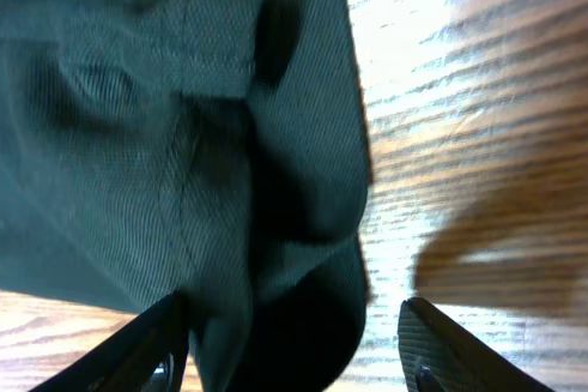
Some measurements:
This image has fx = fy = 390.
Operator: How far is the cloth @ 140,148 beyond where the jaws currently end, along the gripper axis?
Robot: ~1.9 cm.
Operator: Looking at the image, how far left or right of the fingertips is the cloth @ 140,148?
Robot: 3.8 cm to the left.
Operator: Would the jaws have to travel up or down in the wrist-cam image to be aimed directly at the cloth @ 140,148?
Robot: Up.
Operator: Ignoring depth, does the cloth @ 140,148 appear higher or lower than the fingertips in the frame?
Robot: Higher.
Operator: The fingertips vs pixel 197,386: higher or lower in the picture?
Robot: Higher.
